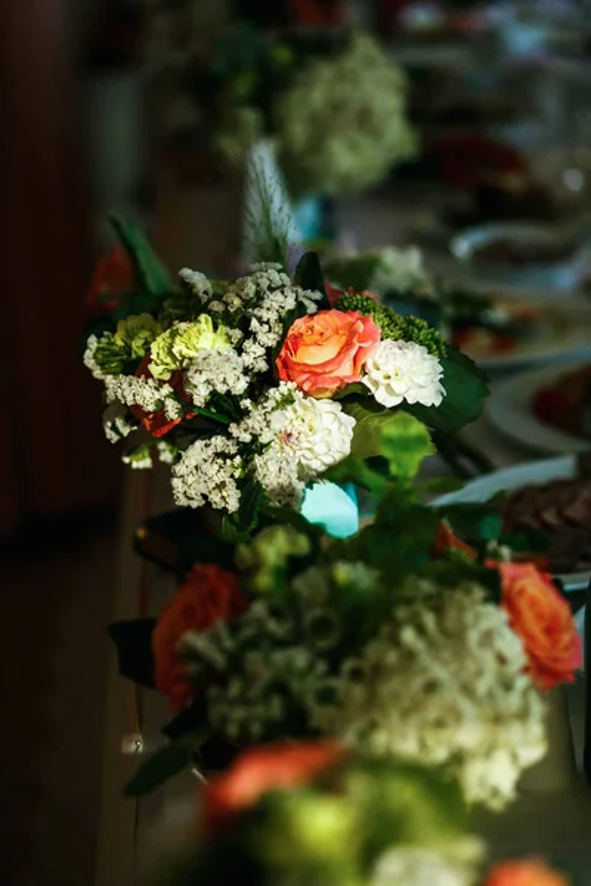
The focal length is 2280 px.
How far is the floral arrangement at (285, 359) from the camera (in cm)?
117.5
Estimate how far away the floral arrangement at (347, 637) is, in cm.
105.2
